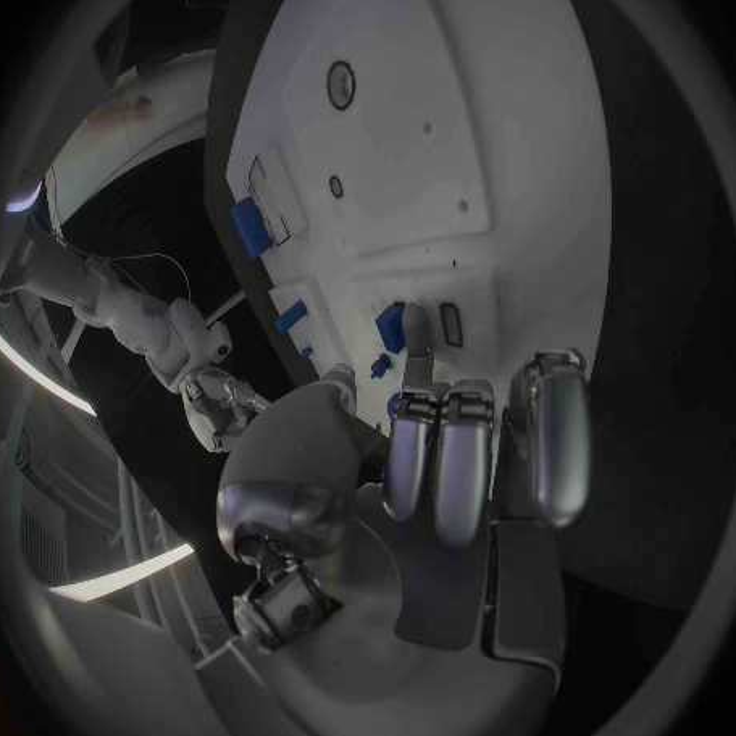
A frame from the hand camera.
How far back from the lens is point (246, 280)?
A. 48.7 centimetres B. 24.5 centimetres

A. 48.7 centimetres

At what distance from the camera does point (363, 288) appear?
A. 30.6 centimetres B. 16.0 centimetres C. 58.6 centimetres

B. 16.0 centimetres

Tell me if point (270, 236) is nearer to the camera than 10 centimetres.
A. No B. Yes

A. No

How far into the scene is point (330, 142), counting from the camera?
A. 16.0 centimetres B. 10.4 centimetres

B. 10.4 centimetres

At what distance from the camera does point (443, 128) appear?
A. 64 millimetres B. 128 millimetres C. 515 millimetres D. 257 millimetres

A. 64 millimetres

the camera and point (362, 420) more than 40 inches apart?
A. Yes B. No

B. No

